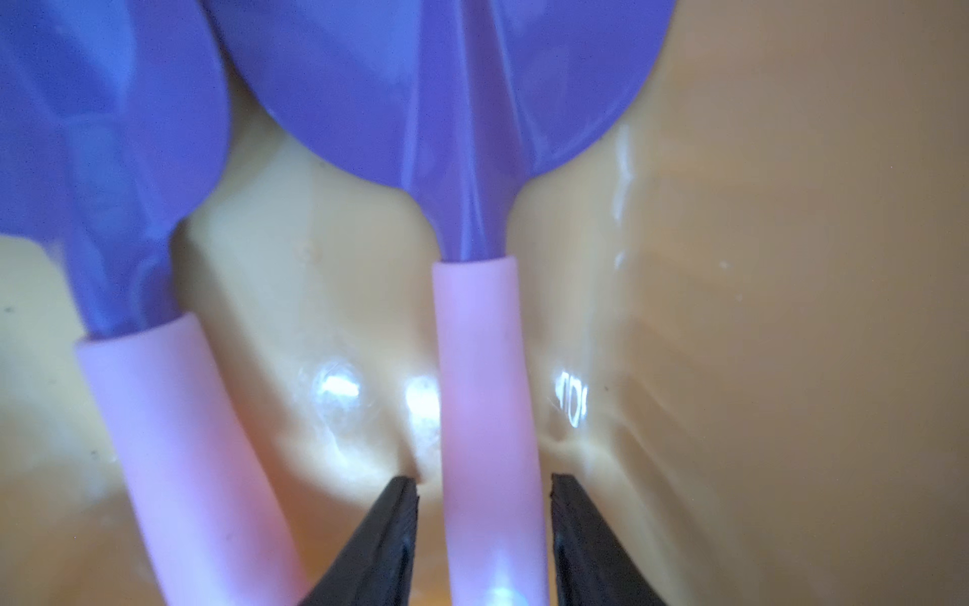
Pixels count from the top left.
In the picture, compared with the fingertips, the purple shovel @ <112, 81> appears higher.
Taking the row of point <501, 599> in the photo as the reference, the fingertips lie above it.
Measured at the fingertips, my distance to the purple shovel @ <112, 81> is 4.3in.
